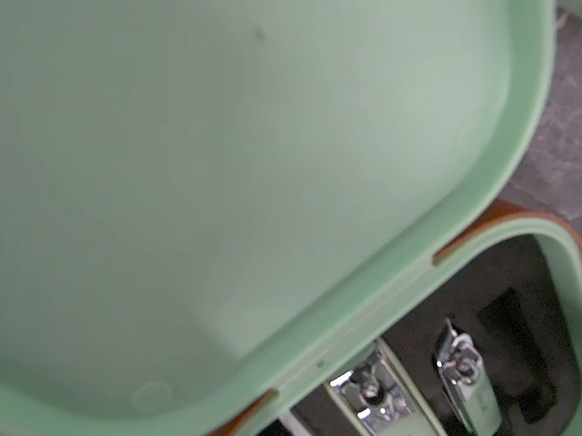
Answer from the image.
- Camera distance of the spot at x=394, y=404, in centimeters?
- The depth is 10.3 cm.
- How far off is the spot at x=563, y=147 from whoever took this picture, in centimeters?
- It's roughly 10.9 cm from the lens.
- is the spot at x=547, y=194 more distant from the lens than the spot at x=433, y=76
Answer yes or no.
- Yes.
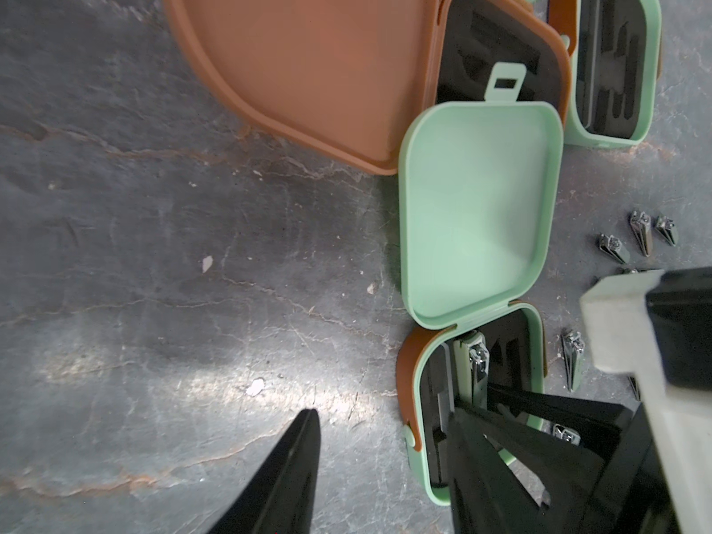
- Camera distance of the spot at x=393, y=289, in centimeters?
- The depth is 16.9 cm.
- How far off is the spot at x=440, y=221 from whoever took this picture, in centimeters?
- It's roughly 14.7 cm from the lens.
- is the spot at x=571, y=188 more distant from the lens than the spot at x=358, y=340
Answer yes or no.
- Yes.
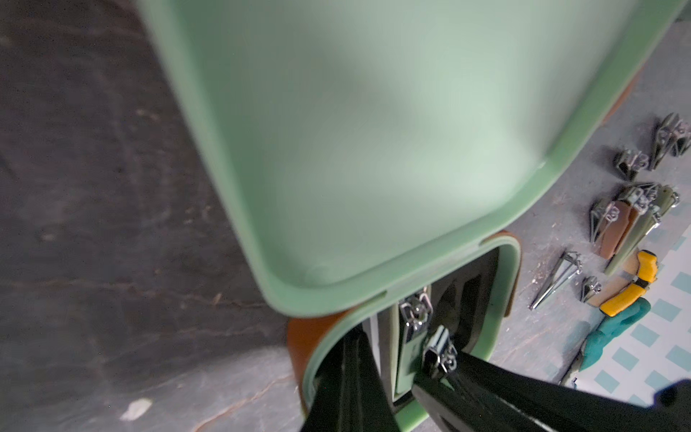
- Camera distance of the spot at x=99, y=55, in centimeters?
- The depth is 4.3 cm.
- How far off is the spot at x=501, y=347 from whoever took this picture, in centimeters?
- It's roughly 21.4 cm from the lens.
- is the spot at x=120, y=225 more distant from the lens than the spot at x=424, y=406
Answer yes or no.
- No.
